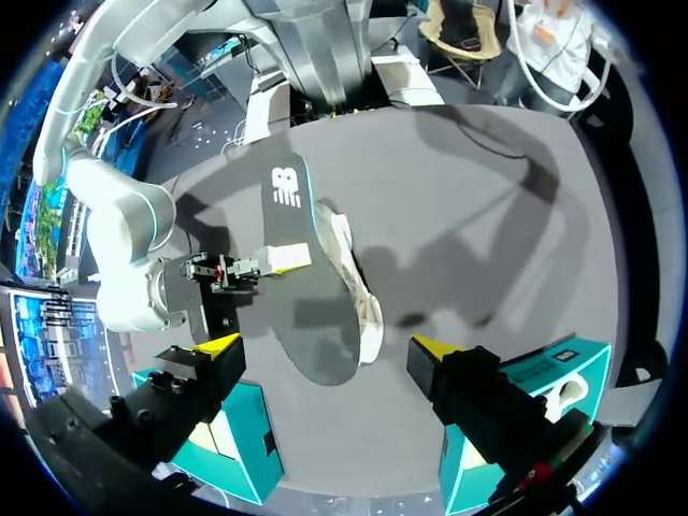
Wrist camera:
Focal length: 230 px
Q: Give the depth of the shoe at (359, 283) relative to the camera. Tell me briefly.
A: Somewhere near 0.348 m.
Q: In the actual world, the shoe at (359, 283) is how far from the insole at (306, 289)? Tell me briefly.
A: 0.140 m
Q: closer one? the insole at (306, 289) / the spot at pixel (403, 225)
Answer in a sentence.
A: Pretty sure it's the insole at (306, 289).
